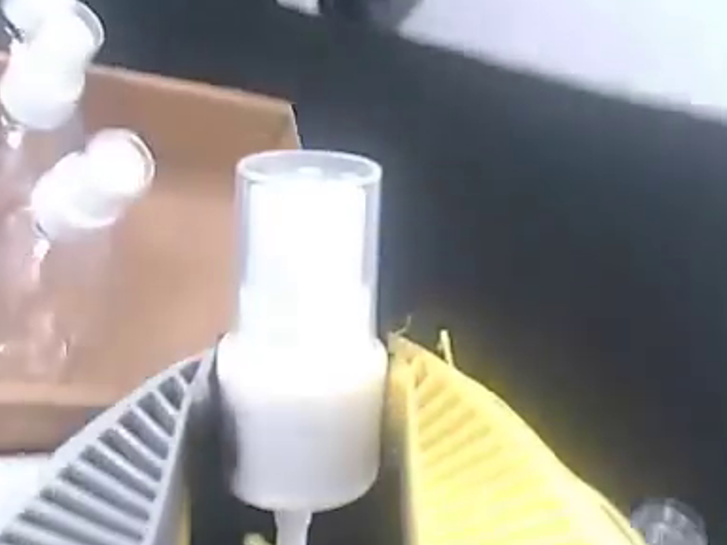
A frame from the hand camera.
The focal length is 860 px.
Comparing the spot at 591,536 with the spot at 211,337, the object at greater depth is the spot at 211,337.
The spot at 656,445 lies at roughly 49 centimeters from the camera.
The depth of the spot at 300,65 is 52 centimeters.
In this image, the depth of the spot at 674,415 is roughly 51 centimeters.
